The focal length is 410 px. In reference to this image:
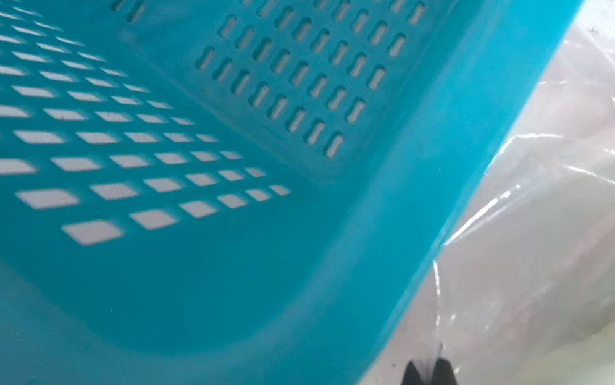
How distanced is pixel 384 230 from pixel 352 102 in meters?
0.116

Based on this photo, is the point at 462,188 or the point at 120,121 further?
the point at 120,121

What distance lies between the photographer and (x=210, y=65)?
18.4cm

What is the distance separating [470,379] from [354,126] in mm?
98

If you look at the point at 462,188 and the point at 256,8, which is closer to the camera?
the point at 462,188

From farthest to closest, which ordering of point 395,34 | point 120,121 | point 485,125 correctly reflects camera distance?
point 395,34 > point 120,121 > point 485,125

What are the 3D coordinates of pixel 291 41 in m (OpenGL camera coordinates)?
(-0.005, 0.059, -0.175)

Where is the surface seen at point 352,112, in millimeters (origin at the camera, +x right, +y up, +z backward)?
(19, 30, -166)

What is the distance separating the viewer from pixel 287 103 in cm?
17.3

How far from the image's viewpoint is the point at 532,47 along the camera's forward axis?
0.053 m

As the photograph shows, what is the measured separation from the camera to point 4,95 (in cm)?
11.8

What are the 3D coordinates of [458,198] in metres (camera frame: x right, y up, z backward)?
(0.021, -0.001, -0.054)

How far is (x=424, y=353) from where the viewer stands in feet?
0.499

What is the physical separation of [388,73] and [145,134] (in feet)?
0.282

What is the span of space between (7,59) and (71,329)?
3.91 inches

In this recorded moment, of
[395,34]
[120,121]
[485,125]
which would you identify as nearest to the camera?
[485,125]

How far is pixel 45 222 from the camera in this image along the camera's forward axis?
0.082 metres

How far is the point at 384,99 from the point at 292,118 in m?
0.038

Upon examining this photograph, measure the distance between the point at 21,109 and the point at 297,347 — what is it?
0.299ft

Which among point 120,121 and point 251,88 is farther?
point 251,88

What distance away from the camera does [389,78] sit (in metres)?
0.162

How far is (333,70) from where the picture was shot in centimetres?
16.9

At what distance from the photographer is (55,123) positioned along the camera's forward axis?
0.379 feet
